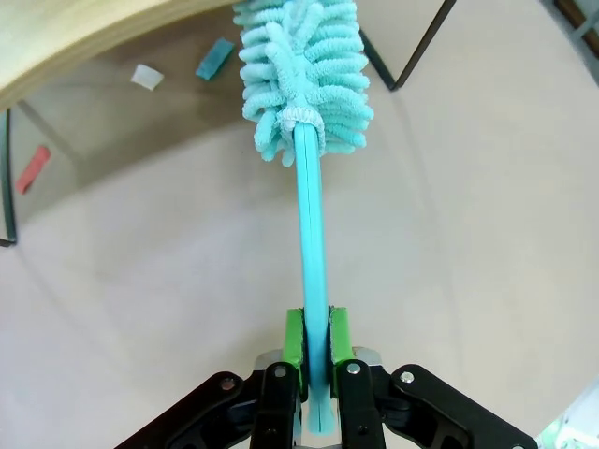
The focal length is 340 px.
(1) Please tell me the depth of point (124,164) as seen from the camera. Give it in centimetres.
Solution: 26 cm
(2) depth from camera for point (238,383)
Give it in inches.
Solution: 4 in
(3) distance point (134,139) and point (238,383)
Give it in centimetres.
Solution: 25 cm
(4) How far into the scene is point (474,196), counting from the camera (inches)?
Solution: 12 in
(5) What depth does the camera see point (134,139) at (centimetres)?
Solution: 27 cm
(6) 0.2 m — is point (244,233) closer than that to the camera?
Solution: no
